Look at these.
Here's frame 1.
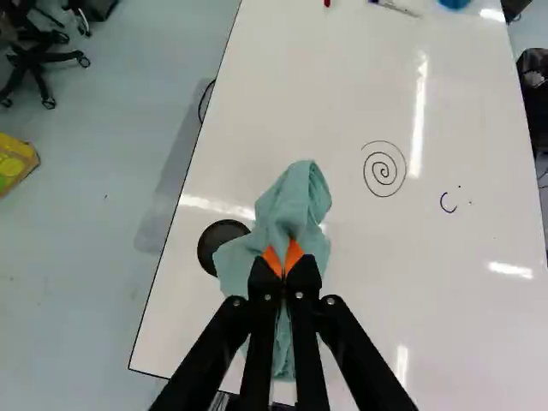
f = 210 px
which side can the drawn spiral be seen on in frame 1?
right
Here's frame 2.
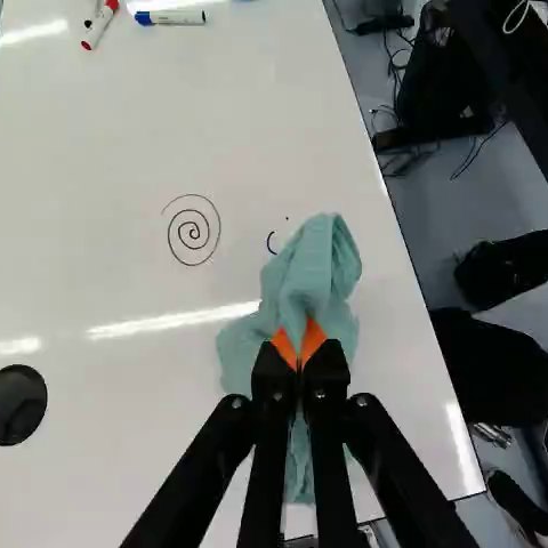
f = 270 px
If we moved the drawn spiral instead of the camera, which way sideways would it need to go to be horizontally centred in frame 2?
right
